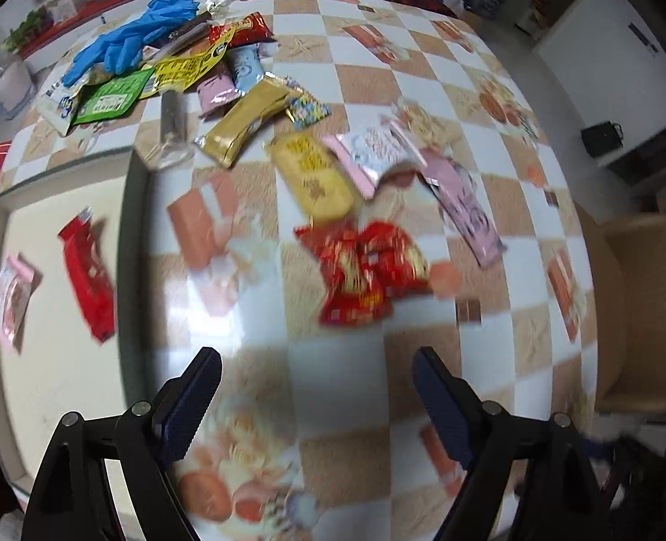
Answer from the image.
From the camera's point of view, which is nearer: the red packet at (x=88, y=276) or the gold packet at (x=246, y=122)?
The red packet
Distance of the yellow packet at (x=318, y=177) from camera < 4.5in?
No
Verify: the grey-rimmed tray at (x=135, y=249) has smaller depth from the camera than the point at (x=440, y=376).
No
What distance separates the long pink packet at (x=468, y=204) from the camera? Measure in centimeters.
20.8cm
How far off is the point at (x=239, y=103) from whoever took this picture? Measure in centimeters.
18.3cm
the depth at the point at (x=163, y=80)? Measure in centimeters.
18.4cm
